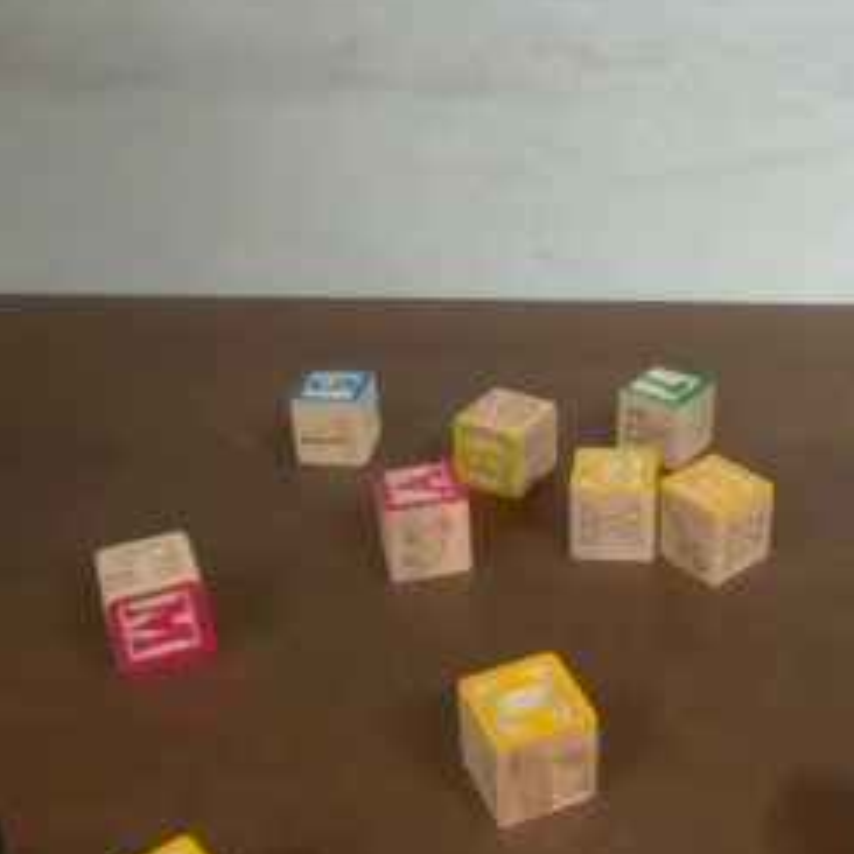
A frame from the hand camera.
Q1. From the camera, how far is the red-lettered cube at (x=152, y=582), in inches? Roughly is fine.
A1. 14 in

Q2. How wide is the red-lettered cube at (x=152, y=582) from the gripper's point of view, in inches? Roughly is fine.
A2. 1 in

